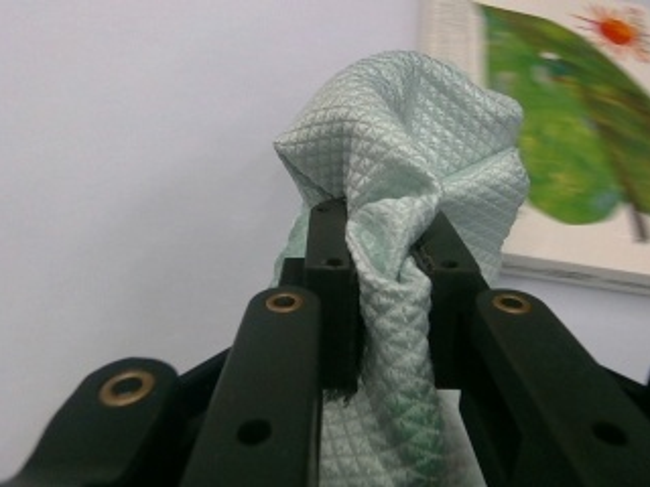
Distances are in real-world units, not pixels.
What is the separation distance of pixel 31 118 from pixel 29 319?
100 millimetres

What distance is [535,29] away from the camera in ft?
0.75

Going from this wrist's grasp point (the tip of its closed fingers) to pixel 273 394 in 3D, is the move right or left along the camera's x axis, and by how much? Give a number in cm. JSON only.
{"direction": "left", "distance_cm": 2.2}

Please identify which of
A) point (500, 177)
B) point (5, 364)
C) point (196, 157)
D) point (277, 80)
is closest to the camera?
point (500, 177)

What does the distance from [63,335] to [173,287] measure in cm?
4.2

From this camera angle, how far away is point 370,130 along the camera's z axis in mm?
92

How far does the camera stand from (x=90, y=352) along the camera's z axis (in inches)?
6.38

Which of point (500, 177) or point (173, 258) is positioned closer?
point (500, 177)

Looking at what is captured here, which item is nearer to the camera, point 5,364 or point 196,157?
point 5,364

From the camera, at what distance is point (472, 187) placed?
0.11 metres

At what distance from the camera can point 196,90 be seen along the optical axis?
21.9 cm

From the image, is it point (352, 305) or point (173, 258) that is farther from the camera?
point (173, 258)

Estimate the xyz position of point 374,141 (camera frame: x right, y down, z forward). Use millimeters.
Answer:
(10, -21, 91)

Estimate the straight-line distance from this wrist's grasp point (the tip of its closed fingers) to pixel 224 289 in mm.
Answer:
83

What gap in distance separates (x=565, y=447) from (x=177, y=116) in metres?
0.21

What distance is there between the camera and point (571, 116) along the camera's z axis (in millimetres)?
198

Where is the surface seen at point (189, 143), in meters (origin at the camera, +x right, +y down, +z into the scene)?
(-0.062, -0.046, 0.205)

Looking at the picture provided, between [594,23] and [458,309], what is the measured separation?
23.8cm

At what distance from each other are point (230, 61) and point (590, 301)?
0.669 ft

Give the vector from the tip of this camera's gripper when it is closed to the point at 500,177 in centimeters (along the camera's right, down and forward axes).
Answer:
(3.2, -2.4, 0.4)

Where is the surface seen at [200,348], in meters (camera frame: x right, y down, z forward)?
(-0.046, 0.038, 0.163)

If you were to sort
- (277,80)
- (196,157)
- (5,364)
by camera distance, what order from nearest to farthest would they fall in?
(5,364)
(196,157)
(277,80)

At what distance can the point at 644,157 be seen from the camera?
0.19m

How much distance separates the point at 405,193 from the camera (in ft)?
0.30

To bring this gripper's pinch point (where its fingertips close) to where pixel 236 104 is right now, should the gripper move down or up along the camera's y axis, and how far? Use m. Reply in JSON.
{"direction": "up", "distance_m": 0.074}

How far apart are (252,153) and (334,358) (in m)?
0.14

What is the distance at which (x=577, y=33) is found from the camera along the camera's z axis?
0.23 meters
